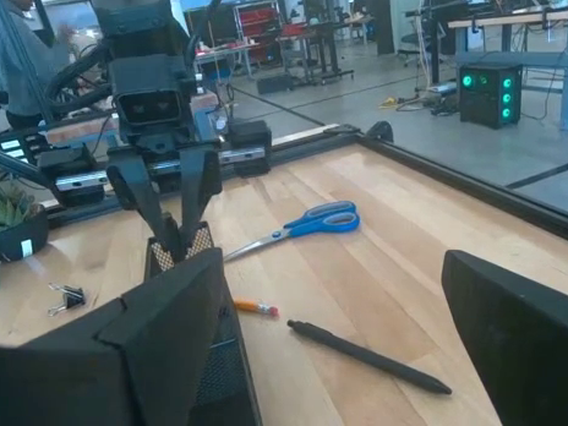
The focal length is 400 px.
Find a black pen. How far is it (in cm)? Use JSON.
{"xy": [402, 371], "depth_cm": 29.2}
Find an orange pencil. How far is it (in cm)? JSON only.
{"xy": [246, 305], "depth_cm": 39.8}
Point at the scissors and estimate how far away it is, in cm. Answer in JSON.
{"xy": [331, 218], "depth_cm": 51.9}
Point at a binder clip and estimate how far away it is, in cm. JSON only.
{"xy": [72, 293], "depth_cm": 46.3}
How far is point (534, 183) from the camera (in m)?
2.342
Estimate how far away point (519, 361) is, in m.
0.077
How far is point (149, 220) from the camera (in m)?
0.297
